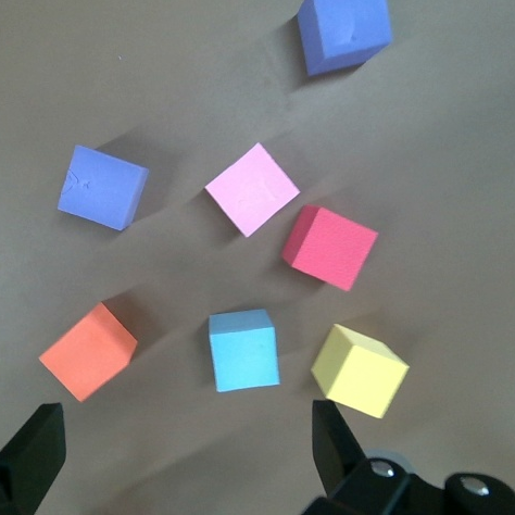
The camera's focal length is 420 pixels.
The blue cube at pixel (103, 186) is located 256 mm from the end effector's fingertips.
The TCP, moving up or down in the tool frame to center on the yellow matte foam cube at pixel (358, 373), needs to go 82 mm down.
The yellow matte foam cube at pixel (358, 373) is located 289 mm from the end effector's fingertips.
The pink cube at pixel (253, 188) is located 247 mm from the end effector's fingertips.
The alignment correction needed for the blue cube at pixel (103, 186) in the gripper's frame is 87 mm left and 97 mm up.
